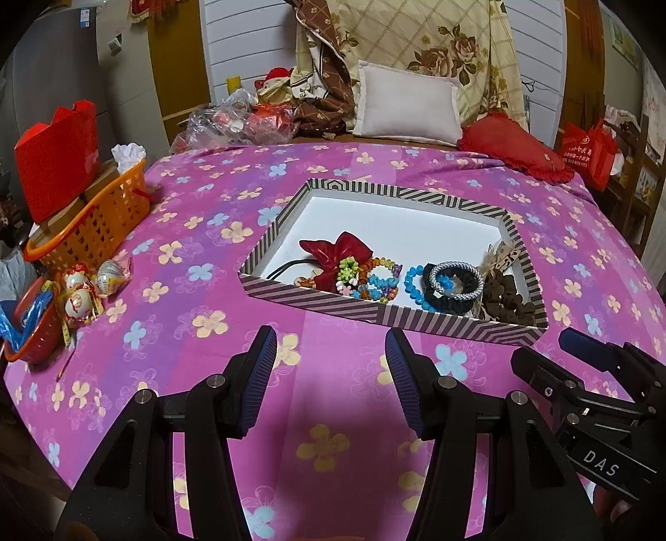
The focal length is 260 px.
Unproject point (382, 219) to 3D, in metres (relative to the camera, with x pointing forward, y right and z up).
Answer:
(0.368, 0.078, 0.078)

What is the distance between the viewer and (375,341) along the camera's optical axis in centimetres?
23.4

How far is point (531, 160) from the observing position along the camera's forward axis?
1.767 feet

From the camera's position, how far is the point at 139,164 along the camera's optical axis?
1.221 ft

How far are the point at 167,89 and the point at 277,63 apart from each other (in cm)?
61.0

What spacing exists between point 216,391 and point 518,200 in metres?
0.605

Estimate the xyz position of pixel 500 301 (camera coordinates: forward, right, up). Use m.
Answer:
(0.234, 0.186, -0.031)

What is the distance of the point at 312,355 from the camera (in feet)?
0.744

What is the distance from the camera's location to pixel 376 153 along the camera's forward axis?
56.6 cm

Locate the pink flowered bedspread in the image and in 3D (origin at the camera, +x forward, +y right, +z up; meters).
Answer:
(175,291), at (0.289, -0.200, -0.025)

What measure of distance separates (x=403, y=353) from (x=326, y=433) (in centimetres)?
12.7

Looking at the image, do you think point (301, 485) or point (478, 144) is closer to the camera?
point (301, 485)

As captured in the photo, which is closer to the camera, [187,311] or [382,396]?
[382,396]

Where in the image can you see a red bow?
[339, 254]

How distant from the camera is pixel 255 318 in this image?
25.8cm

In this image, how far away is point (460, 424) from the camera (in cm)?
5.6

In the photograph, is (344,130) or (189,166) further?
(344,130)

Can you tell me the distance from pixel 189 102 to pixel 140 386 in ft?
4.325

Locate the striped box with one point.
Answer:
(316, 298)

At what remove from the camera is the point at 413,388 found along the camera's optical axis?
0.256ft
